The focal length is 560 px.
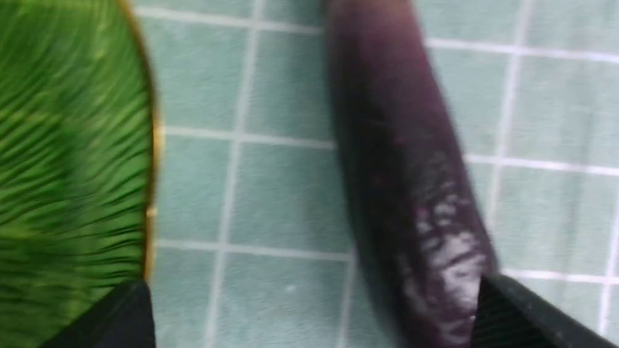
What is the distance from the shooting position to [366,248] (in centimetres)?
17.4

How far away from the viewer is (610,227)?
207mm

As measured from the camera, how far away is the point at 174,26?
0.20 metres

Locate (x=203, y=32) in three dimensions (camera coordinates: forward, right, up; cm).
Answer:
(19.6, -3.7, 5.0)

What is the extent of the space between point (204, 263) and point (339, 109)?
0.07 meters

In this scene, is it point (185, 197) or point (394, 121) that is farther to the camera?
point (185, 197)

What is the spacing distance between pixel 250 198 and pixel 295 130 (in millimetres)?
29

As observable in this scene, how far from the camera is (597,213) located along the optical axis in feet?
0.68

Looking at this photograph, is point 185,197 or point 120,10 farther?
point 185,197

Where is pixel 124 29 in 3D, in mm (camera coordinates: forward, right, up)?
(171, -57, 45)

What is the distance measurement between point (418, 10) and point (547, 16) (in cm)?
4.6

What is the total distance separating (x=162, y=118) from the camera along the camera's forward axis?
197mm

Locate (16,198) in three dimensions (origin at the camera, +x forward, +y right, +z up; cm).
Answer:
(18.2, -9.6, -0.8)

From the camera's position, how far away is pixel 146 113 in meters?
0.18

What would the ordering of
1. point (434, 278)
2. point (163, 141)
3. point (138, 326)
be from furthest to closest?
point (163, 141) > point (434, 278) > point (138, 326)

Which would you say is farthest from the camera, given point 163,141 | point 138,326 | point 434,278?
point 163,141

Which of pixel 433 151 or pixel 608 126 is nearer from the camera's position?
pixel 433 151

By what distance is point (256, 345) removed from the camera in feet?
0.66

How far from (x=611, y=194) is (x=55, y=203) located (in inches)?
7.65

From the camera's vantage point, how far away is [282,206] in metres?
0.20

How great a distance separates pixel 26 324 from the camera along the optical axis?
183 mm

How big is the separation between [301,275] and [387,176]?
0.05 metres

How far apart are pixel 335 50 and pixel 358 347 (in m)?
0.10
